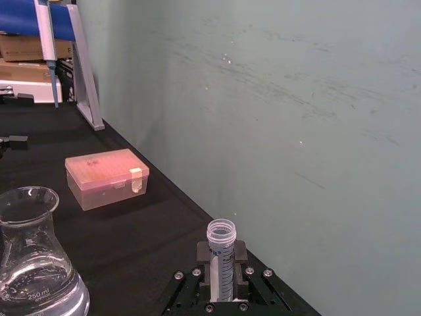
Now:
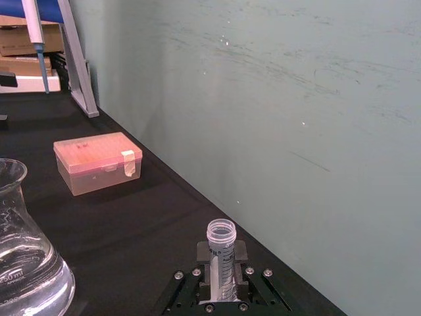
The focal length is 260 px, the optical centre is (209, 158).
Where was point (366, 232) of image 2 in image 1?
[358, 249]
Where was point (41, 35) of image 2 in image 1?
[54, 54]
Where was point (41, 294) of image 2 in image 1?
[60, 308]
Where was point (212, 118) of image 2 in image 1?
[212, 131]
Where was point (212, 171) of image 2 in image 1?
[211, 183]
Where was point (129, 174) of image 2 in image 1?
[136, 190]
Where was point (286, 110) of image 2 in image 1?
[284, 128]
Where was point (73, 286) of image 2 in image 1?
[88, 301]
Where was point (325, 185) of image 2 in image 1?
[320, 202]
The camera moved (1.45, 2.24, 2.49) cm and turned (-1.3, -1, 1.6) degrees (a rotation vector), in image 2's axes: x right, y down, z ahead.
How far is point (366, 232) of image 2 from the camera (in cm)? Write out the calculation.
Match in image 1: (358, 249)
Lens distortion: small
Without the rotation = (358, 249) rotated by (1.3, 1, -1.6) degrees = (365, 239)
Disparity in y = 239 − 232 = 7 px, too small to triangulate
Depth by eye ≈ 60.2 cm
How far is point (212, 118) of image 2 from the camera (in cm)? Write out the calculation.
Match in image 1: (212, 131)
Lens distortion: small
Without the rotation = (212, 131) rotated by (1.3, 1, -1.6) degrees = (216, 125)
Disparity in y = 125 − 118 = 7 px, too small to triangulate
Depth by eye ≈ 88.9 cm
